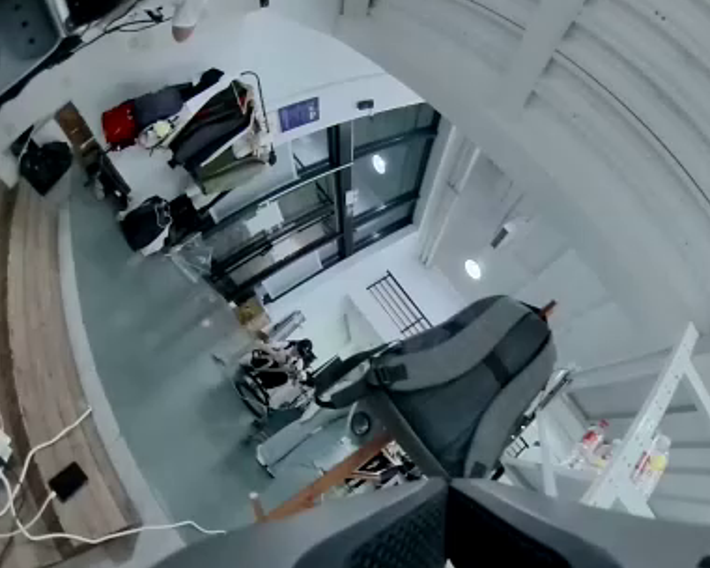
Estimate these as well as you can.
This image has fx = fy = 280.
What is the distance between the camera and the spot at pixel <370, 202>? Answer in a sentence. The spot at pixel <370, 202> has a depth from the camera of 4833mm.
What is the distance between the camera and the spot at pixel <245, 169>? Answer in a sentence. The spot at pixel <245, 169> has a depth from the camera of 2623mm.
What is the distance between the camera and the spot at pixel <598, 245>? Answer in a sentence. The spot at pixel <598, 245> has a depth from the camera of 1470mm.
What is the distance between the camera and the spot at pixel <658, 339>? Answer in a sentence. The spot at pixel <658, 339> has a depth from the camera of 1240mm.
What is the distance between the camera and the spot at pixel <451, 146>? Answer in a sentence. The spot at pixel <451, 146> has a depth from the camera of 4023mm.
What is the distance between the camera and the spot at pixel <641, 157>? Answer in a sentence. The spot at pixel <641, 157> has a depth from the camera of 1025mm.
